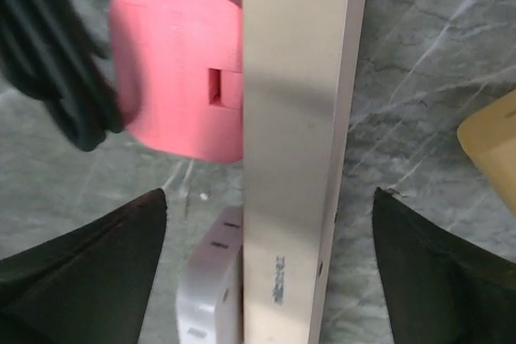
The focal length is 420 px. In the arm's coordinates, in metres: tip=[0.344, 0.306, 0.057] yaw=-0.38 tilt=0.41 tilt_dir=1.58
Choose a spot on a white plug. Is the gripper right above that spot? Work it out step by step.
White plug: at (210, 286)
Where the gripper would land: (266, 200)
Offset right in the picture ≈ -0.018 m
Offset up in the picture ≈ -0.028 m
Picture right, in the arm's axes = (cos(yaw), sin(yaw)) = (cos(-0.38), sin(-0.38)) = (0.929, -0.371)
Picture up, in the arm's axes = (-sin(yaw), cos(yaw)) = (0.371, 0.929)
Move = offset right × picture right + offset up × picture up = -0.018 × (0.929, -0.371) + (-0.028) × (0.371, 0.929) = (-0.027, -0.019) m
Target = tip + move = (0.344, 0.306) + (-0.027, -0.019) = (0.317, 0.287) m
Distance to move = √((-0.027)² + (-0.019)²) = 0.033 m
Lined up (within 0.02 m)? 0.033 ≥ 0.02, so no
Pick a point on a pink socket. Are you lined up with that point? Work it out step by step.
Pink socket: at (177, 32)
Where the gripper would land: (266, 200)
Offset right in the picture ≈ -0.034 m
Offset up in the picture ≈ 0.054 m
Picture right, in the arm's axes = (cos(yaw), sin(yaw)) = (cos(-0.38), sin(-0.38)) = (0.929, -0.371)
Picture up, in the arm's axes = (-sin(yaw), cos(yaw)) = (0.371, 0.929)
Move = offset right × picture right + offset up × picture up = -0.034 × (0.929, -0.371) + 0.054 × (0.371, 0.929) = (-0.012, 0.063) m
Target = tip + move = (0.344, 0.306) + (-0.012, 0.063) = (0.332, 0.369) m
Distance to move = √((-0.012)² + 0.063²) = 0.064 m
Lined up (within 0.02 m)? 0.064 ≥ 0.02, so no
